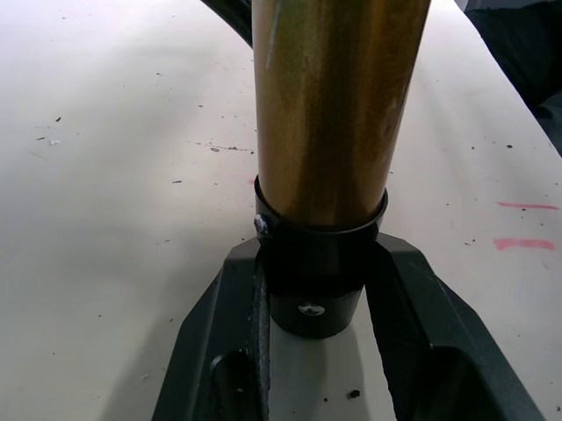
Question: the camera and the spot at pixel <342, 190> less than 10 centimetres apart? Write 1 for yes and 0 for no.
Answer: 1

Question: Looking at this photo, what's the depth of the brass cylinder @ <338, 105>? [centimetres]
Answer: 5.8 centimetres

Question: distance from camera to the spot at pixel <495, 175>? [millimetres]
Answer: 153 millimetres

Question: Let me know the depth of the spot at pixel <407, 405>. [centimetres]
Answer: 6.7 centimetres

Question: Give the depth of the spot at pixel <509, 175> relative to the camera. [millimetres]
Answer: 153 millimetres

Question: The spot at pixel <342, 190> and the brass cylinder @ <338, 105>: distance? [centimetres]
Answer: 1.7 centimetres

